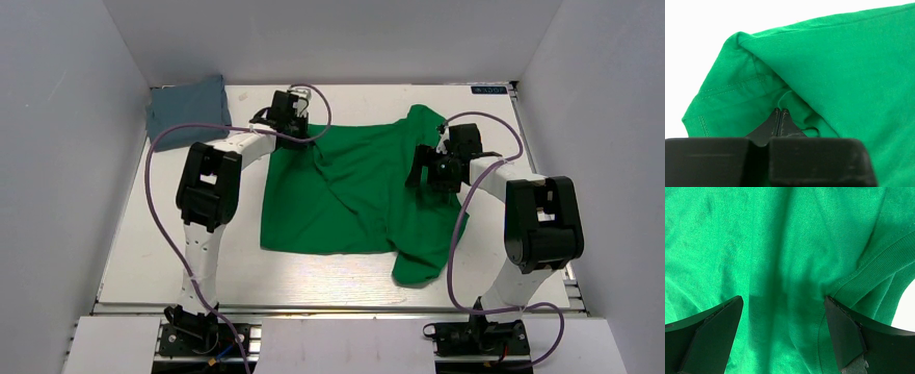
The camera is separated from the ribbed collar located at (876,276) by 4.3 in.
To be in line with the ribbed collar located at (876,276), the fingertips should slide 2.7 in right.
